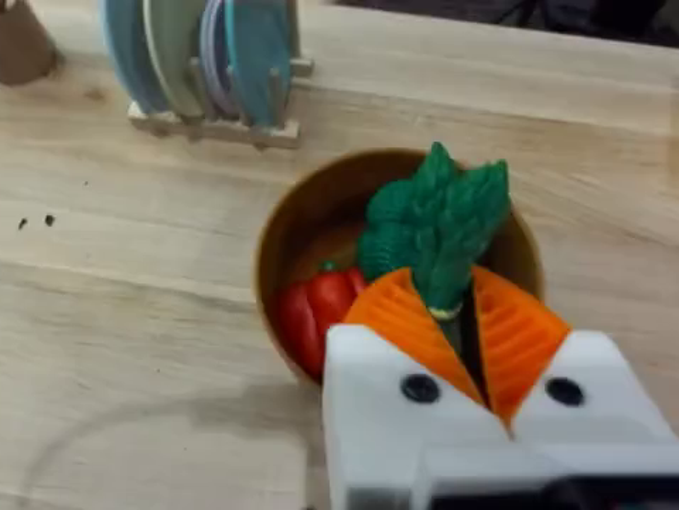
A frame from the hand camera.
- In this picture, how far from the camera is the spot at pixel <658, 310>?
- 350 millimetres
- distance camera the spot at pixel <235, 320>
- 335 millimetres
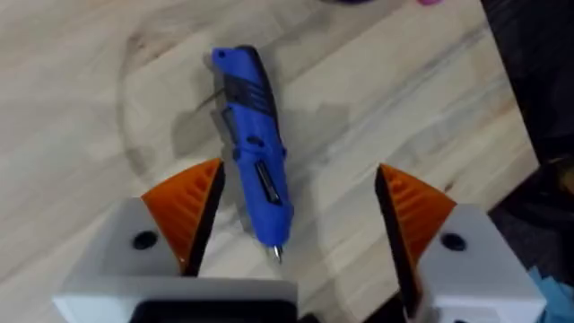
- In this picture, how far from the camera is the screwdriver at <256, 183>?
- 317 millimetres
- distance camera the spot at pixel <51, 23>
- 282 millimetres
